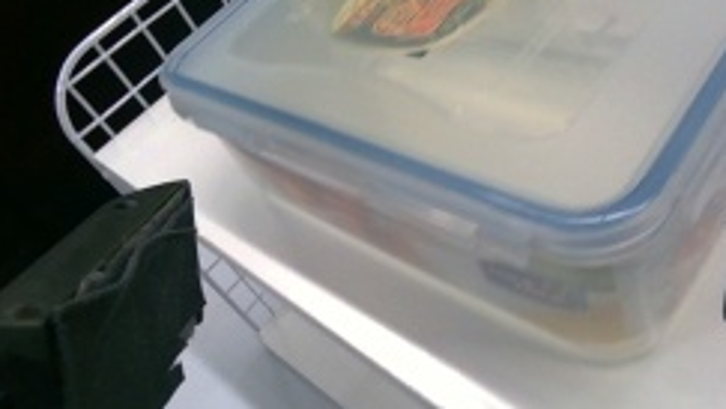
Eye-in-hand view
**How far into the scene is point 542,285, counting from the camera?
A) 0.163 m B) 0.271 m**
A

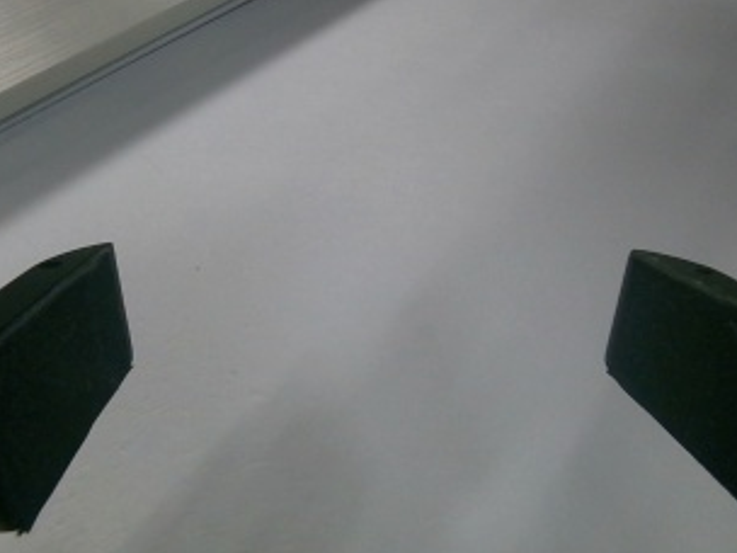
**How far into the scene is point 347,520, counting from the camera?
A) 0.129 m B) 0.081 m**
A

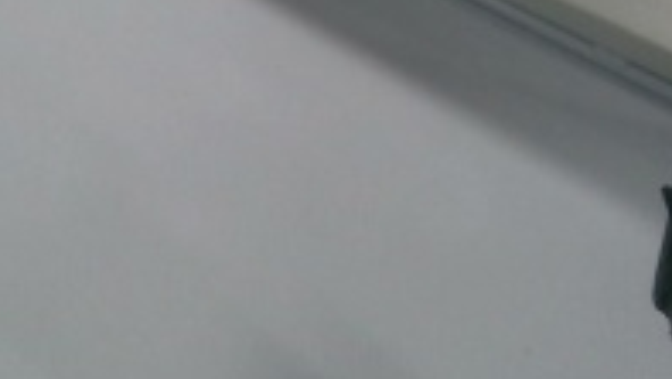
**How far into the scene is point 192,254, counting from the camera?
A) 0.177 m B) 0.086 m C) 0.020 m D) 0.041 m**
A

